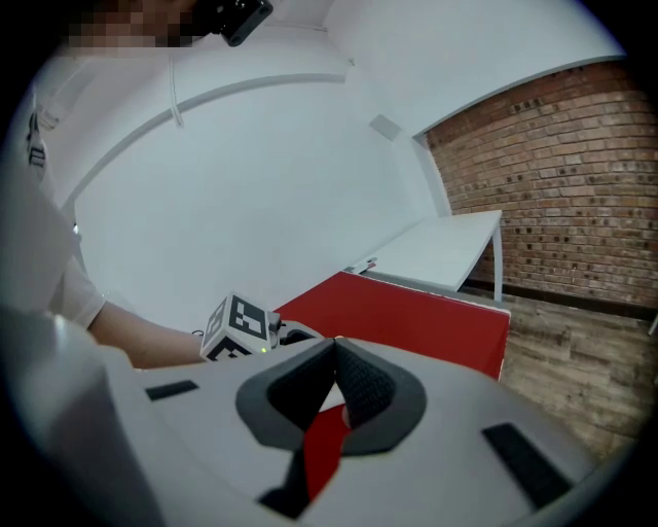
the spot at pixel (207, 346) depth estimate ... 136mm
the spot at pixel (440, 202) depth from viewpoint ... 1102mm
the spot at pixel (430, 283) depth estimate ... 473mm
